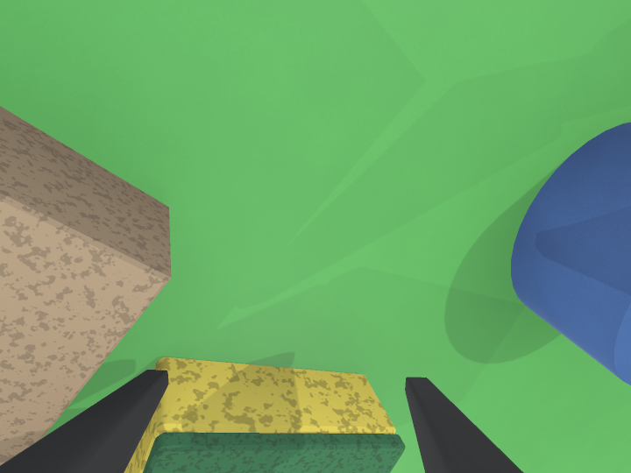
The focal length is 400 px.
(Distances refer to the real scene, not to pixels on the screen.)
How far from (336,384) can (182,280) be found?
0.073 m

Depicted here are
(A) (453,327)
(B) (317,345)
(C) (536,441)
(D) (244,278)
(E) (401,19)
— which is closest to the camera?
(E) (401,19)

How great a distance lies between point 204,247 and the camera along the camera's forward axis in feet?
0.404

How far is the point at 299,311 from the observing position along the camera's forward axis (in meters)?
0.146

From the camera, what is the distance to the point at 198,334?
0.448 ft

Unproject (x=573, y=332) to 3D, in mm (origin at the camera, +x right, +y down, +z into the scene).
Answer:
(99, 37, 153)

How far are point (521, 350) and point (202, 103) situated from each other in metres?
0.192

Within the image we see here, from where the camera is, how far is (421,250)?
0.152 meters

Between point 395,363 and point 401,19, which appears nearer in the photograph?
point 401,19

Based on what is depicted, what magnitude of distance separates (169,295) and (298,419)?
0.192 ft

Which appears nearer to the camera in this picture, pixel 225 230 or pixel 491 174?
pixel 225 230

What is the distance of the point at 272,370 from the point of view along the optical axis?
0.150 m

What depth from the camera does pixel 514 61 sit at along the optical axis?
0.129m

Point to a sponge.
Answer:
(265,422)

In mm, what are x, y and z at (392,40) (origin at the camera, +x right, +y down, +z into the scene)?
(22, -55, 113)

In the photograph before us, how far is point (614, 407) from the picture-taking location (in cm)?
27.2

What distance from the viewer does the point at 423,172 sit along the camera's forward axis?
137mm

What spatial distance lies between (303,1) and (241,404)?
119 mm
